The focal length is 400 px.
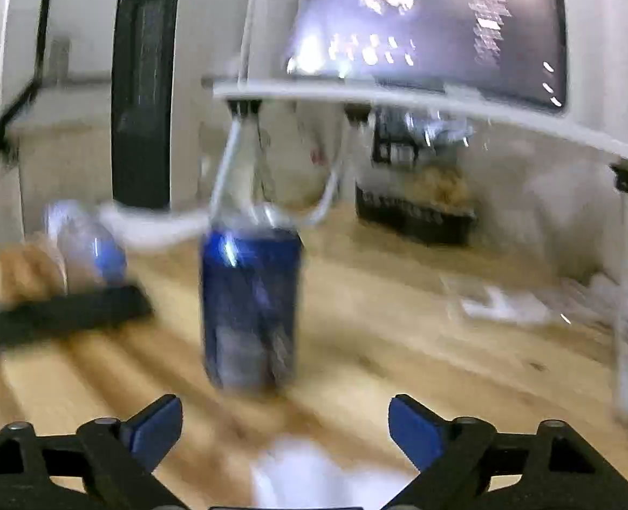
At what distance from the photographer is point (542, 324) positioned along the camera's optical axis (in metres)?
0.326

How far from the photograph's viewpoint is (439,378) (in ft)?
0.807

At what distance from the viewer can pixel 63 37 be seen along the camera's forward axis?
19.57 inches

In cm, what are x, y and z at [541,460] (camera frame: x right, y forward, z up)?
(4.8, 6.4, -4.0)

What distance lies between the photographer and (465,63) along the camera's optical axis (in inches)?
9.90

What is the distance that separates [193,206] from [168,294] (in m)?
0.219

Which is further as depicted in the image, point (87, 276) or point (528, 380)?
point (87, 276)

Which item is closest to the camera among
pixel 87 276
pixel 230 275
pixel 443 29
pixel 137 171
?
pixel 230 275

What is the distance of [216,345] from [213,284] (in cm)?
3.5

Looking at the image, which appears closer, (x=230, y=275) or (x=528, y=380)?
(x=230, y=275)

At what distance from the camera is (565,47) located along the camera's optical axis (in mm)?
225

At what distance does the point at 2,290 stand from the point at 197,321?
183mm

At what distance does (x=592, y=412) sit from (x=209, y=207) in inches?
18.04

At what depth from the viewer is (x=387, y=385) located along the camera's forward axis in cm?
23.5

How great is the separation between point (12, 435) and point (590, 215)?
0.676 m

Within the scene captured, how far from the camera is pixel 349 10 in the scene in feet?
0.924

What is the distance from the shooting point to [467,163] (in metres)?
0.606

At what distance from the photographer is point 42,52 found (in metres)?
0.478

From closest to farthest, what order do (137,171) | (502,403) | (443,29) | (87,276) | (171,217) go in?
(502,403)
(443,29)
(87,276)
(171,217)
(137,171)

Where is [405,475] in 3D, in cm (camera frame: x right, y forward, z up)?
(4.7, 17.3, -10.7)

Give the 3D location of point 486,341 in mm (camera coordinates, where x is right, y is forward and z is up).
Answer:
(138, 292, -65)

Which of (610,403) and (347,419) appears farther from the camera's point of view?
(610,403)
